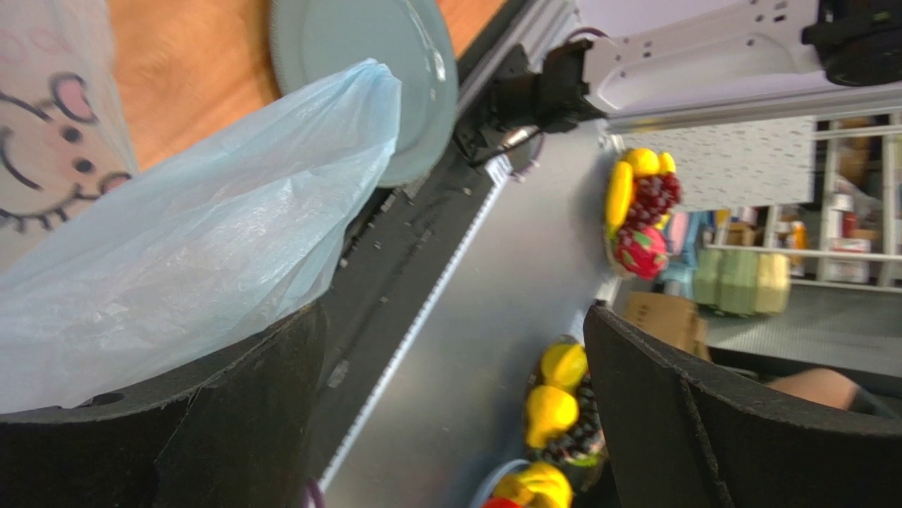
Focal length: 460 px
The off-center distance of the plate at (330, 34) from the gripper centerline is 11.2 centimeters left.
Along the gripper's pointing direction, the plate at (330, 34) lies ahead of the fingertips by 31.6 centimeters.
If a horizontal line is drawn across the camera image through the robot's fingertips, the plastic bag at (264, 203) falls above it.
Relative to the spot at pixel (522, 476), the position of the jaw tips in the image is higher.
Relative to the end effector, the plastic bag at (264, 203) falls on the left.
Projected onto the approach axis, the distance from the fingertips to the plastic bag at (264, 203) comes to 0.7 centimeters.
